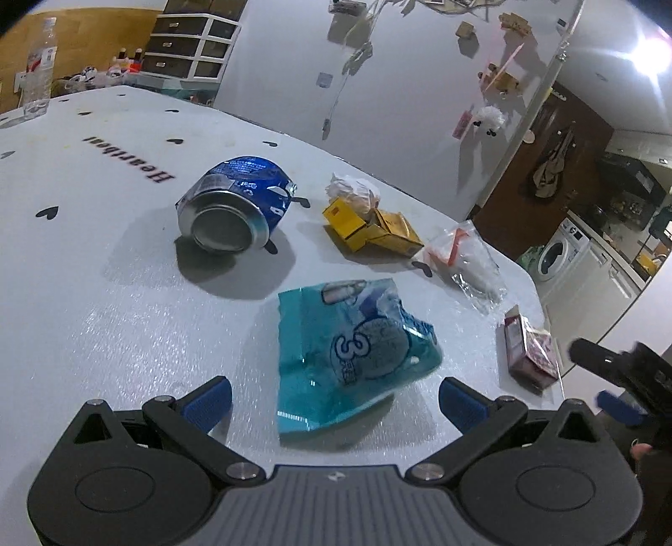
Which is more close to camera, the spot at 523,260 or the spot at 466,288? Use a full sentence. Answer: The spot at 523,260 and the spot at 466,288 differ in depth, and the closer of them is the spot at 466,288.
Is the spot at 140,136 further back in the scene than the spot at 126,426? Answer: Yes.
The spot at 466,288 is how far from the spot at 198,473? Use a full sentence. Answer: The distance from the spot at 198,473 to the spot at 466,288 is 33.5 centimetres.
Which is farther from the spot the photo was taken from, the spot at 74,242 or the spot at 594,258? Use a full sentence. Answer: In this photo, of the spot at 74,242 and the spot at 594,258, the more distant one is the spot at 594,258.
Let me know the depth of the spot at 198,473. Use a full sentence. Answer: The camera sees the spot at 198,473 at a depth of 5.6 centimetres.
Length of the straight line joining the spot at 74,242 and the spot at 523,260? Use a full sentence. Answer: The distance separating the spot at 74,242 and the spot at 523,260 is roughly 324.7 centimetres.
